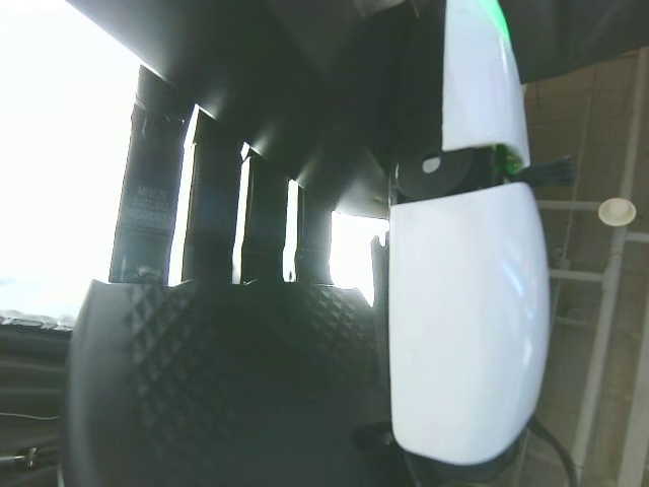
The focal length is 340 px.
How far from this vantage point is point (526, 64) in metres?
0.98

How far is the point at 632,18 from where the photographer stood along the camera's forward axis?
79.6 cm

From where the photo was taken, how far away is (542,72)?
0.99m

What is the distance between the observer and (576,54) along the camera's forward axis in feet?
3.02

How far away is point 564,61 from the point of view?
949mm
